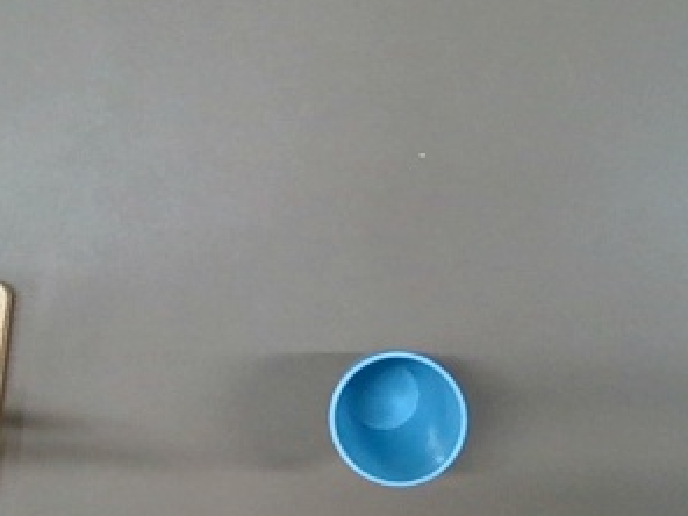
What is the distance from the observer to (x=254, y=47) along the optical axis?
2.052ft

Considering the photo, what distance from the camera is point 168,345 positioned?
62.0 cm

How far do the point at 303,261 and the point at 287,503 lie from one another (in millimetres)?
170

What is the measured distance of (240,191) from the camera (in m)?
0.624

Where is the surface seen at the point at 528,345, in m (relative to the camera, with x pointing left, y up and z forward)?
(-0.126, -0.061, 0.631)

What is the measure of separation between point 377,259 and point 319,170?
0.238 ft

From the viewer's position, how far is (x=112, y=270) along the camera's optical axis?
619 millimetres

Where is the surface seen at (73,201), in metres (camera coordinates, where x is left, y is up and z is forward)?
(0.189, 0.039, 0.619)

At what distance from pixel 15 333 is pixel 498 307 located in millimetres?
338

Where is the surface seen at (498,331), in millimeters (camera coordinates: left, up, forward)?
(-105, -51, 630)

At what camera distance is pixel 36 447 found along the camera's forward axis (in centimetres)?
61.4

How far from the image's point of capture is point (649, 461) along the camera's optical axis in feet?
2.077

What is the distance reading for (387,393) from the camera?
623 mm

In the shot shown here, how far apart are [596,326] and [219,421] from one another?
0.268 m

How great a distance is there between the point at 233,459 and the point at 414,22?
325 millimetres

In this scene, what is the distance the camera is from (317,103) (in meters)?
0.627

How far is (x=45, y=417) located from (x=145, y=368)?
0.080 meters

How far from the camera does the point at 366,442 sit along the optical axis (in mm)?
590
